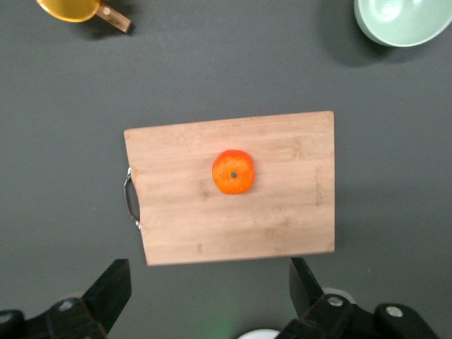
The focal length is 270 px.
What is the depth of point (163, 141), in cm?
43.5
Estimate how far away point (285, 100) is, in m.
0.43
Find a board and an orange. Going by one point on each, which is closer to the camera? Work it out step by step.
Board: pixel (184, 191), depth ~ 45.2 cm
Orange: pixel (233, 171), depth ~ 38.6 cm
Depths: 38.6 < 45.2
Closer to the camera: orange
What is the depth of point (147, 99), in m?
0.43
